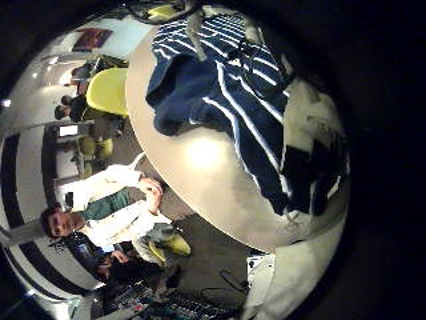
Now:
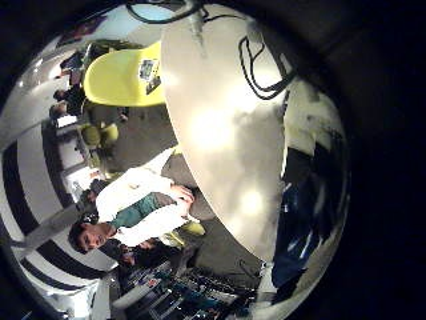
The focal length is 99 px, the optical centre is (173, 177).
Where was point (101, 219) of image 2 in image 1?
[74, 209]
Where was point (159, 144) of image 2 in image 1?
hidden
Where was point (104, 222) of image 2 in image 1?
[75, 211]
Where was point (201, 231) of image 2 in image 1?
[186, 249]
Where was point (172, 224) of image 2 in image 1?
[142, 224]
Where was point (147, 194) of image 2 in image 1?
[120, 188]
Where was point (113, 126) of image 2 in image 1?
[110, 140]
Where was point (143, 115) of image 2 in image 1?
hidden
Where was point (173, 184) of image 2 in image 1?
[144, 177]
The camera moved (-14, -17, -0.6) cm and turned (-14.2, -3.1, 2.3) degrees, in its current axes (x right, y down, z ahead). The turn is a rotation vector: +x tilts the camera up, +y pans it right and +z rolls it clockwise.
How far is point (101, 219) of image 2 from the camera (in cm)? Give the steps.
In image 1: (74, 209)
Lens distortion: too large to triangulate
Depth by eye ≈ 53.9 cm
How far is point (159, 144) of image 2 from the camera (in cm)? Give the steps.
In image 1: hidden, so can't triangulate
Depth by eye ≈ 136.5 cm
